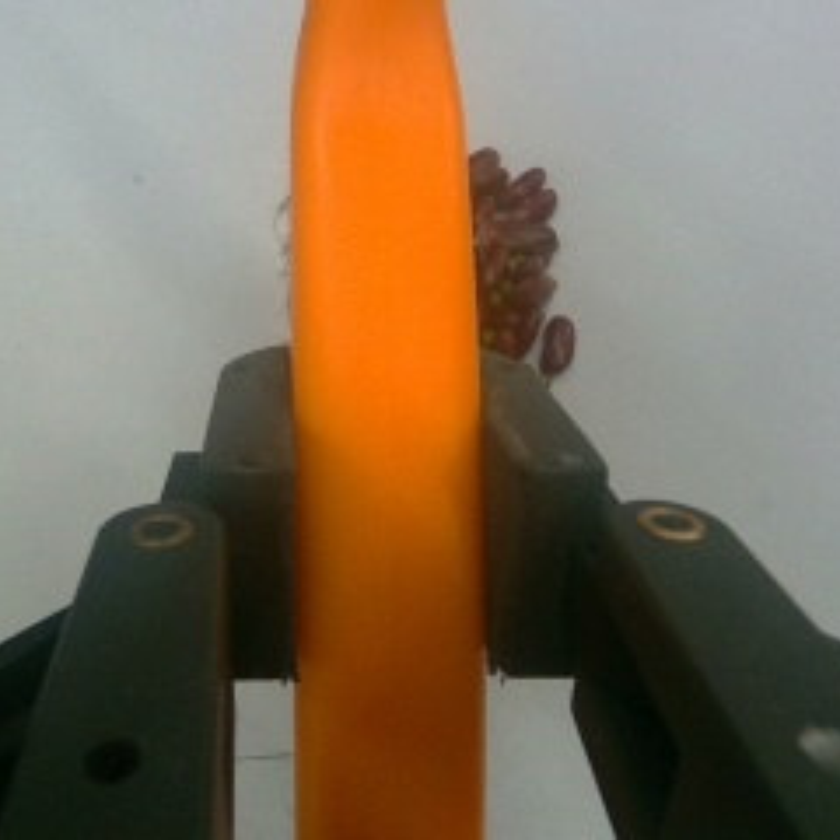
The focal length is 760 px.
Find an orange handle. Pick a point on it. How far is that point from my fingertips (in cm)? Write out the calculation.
Where the fingertips would meet: at (373, 478), depth ≈ 11.2 cm
Orange handle: at (390, 694), depth ≈ 8.5 cm
Forward = object depth − fingertip depth = 8.5 − 11.2 = -2.7 cm
Right of the fingertips ≈ 0.0 cm
Down from the fingertips ≈ 2.2 cm
Straight-line distance = √(forward² + right² + down²) = √((-2.7)² + 0.0² + 2.2²) = 3.5 cm
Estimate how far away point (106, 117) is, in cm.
24.1
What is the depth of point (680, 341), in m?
0.199
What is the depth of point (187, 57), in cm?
24.5
